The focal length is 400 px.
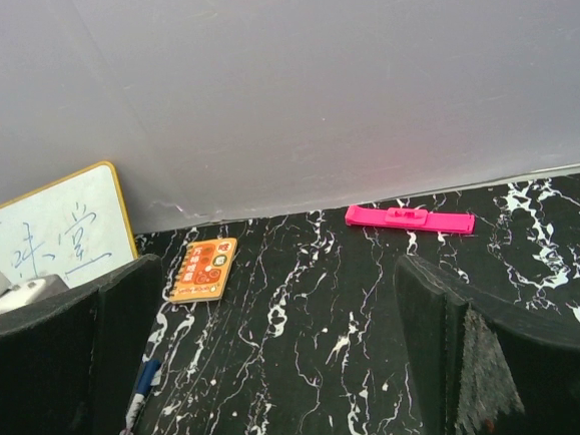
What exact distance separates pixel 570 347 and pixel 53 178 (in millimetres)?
771

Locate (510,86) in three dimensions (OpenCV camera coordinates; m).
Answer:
(0.246, -0.146, 0.431)

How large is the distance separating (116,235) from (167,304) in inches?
5.23

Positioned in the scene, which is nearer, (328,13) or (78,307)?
(78,307)

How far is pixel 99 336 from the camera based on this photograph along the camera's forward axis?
3.89 inches

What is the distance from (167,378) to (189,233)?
249 mm

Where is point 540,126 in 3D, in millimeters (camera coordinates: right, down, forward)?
(297, -107, 456)

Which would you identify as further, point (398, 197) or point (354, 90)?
point (398, 197)

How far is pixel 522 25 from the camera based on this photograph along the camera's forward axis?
38.7 cm

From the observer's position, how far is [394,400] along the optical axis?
355 millimetres

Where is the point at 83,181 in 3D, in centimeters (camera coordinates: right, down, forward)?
(-32.1, -5.5, 61.7)

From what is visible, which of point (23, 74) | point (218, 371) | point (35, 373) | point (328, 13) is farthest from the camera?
point (23, 74)

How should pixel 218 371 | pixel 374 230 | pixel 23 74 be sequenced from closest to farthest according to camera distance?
pixel 218 371 < pixel 374 230 < pixel 23 74

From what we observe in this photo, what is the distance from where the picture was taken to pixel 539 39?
393 mm

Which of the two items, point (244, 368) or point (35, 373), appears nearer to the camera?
point (35, 373)

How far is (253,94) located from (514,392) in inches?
18.75

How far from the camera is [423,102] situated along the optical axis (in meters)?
0.462

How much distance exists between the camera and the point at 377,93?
46.6 cm

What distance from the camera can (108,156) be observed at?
620mm

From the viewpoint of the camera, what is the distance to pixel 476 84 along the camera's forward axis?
436mm

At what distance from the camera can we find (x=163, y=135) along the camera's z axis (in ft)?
1.874

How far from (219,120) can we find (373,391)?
14.95 inches

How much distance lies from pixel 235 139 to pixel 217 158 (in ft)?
0.155
